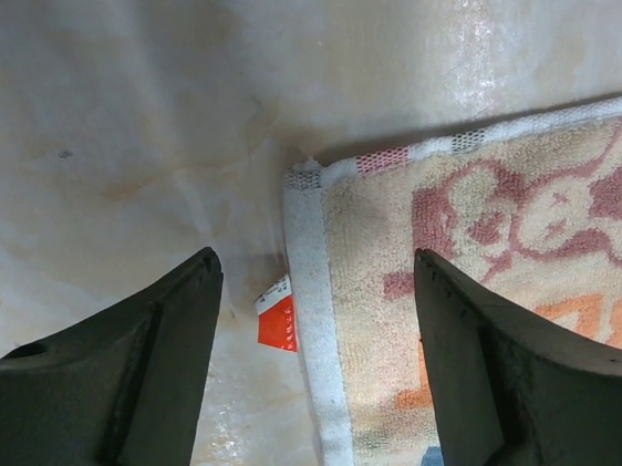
**Question:** Quick one: depth of the orange tag at pixel (279, 320) (cm)?
**Answer:** 17.1 centimetres

**Question:** the orange tag at pixel (279, 320), width
I need it in cm.
**Answer:** 1.3 centimetres

